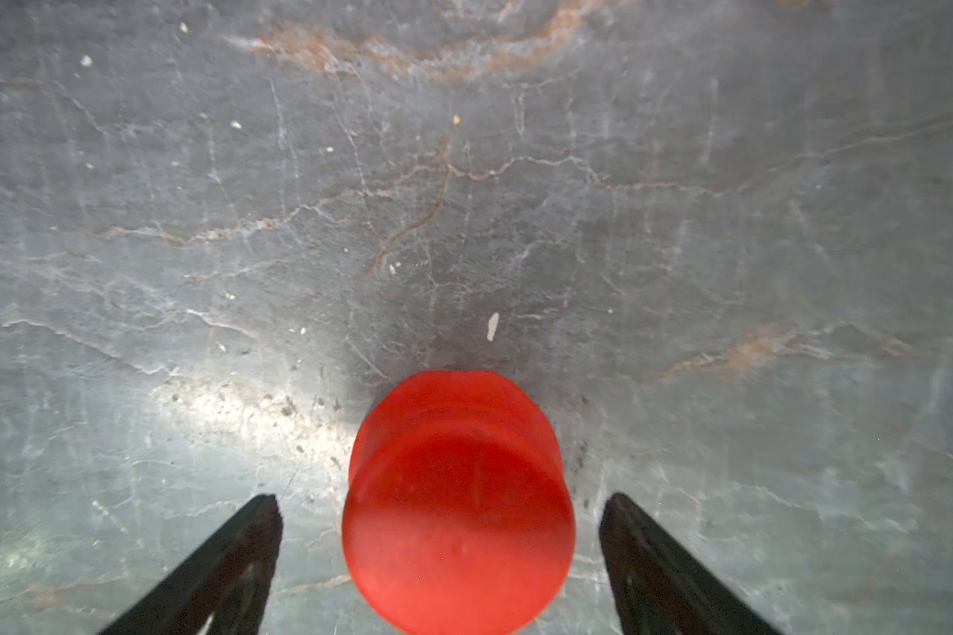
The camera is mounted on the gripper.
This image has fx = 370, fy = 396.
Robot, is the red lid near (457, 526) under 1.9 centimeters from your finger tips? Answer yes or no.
Yes
